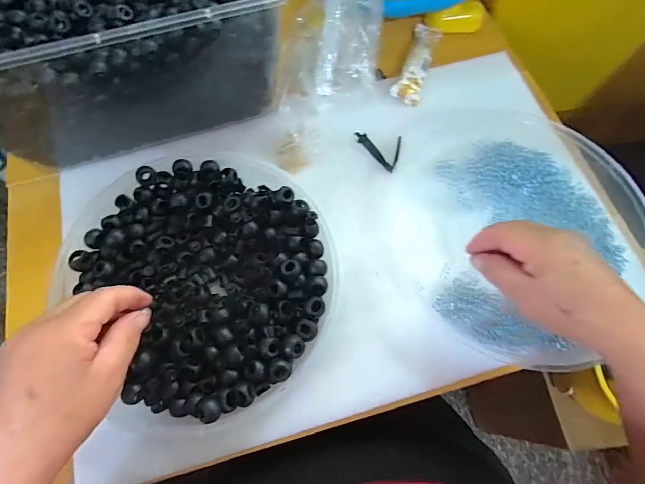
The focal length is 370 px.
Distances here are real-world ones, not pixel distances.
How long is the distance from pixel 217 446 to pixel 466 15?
582 mm

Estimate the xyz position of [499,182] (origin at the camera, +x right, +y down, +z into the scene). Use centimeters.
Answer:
(17.8, -6.0, 38.4)

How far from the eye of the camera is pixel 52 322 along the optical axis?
204 mm

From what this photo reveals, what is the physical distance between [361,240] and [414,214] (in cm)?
5.9

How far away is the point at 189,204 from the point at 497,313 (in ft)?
0.965

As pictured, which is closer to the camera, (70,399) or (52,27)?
(70,399)

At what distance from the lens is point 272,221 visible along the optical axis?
1.082ft

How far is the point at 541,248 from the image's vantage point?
26.8cm

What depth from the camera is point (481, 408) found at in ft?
2.707

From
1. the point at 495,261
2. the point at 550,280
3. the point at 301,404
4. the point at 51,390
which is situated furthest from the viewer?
the point at 301,404

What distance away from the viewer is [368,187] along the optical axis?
1.231 ft

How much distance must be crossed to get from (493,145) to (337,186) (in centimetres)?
17.5

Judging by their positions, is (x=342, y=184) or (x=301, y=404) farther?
(x=342, y=184)

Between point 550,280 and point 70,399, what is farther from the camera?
point 550,280

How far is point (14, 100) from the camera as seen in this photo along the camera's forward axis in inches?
11.31

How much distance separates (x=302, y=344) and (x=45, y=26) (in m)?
0.363

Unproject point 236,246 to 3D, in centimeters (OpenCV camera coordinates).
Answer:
(-7.7, 0.4, 32.9)

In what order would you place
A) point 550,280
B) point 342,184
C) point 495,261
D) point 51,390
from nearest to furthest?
point 51,390
point 550,280
point 495,261
point 342,184

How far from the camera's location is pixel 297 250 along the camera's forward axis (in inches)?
12.64

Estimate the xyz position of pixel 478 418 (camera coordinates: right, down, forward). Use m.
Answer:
(0.333, 0.379, 0.840)

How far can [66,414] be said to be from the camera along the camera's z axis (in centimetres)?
19.8

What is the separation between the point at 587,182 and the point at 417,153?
0.576 feet

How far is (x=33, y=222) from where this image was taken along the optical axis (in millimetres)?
356
